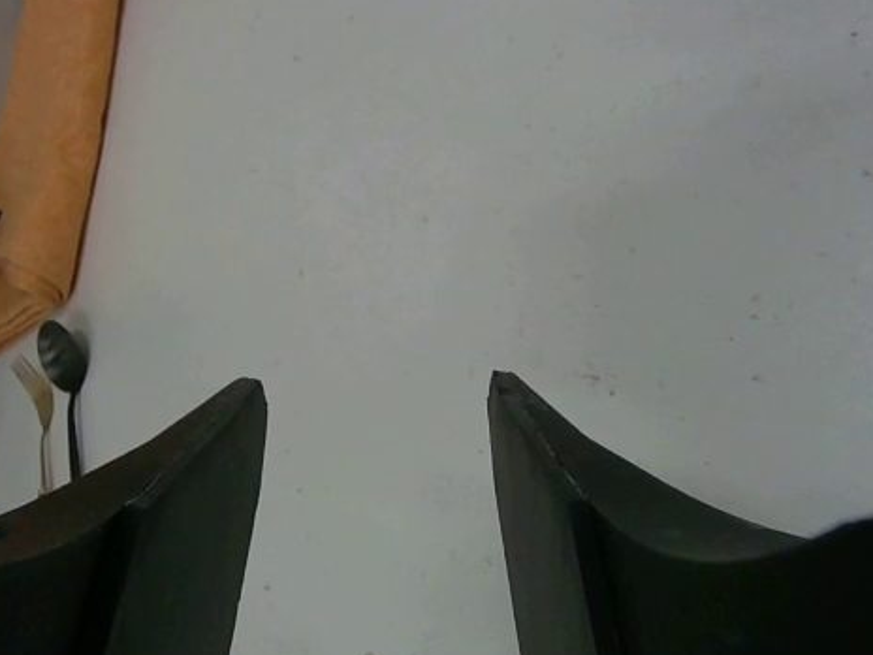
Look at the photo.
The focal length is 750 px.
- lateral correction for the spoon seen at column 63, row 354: left
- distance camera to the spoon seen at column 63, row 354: 51.1cm
